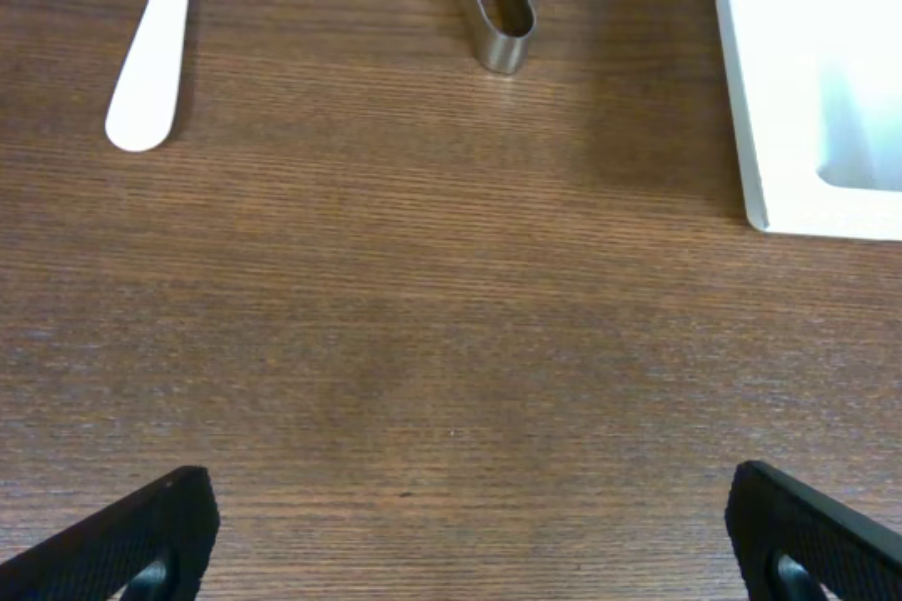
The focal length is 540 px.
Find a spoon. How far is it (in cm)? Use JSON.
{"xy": [142, 109], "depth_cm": 19.5}
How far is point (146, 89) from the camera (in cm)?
19.7
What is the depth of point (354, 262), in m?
0.19
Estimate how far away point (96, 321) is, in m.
0.17
